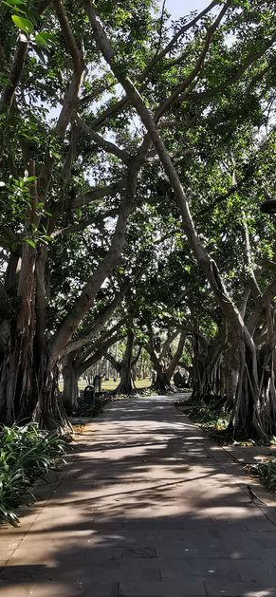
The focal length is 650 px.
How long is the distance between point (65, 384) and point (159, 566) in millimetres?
14611

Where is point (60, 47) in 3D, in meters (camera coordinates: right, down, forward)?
(-1.20, -3.82, 9.40)

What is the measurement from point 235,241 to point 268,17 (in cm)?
512

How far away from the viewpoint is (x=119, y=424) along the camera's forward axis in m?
16.1

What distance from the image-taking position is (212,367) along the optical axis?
24895 mm

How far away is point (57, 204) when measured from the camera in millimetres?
10620

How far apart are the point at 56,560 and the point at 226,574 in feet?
3.95

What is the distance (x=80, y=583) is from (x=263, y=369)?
8.19 m

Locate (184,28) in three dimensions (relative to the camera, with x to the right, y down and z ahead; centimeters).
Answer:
(72, -418, 949)

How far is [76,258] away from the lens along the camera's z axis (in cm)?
1458

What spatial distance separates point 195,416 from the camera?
60.0ft

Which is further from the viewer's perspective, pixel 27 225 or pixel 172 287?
pixel 172 287

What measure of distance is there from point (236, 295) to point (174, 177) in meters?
7.96

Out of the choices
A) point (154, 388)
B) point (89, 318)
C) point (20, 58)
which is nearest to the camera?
point (20, 58)

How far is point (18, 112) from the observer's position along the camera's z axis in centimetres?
625

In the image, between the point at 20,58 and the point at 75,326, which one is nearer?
the point at 20,58

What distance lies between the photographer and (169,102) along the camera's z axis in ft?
31.1

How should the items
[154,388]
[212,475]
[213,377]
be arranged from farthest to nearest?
[154,388], [213,377], [212,475]

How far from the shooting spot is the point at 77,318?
37.3 feet

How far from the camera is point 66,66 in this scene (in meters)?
10.3

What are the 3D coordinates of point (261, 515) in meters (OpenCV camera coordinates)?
(1.14, 1.95, 6.43)

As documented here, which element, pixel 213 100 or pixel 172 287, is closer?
pixel 213 100

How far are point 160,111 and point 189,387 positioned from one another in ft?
107
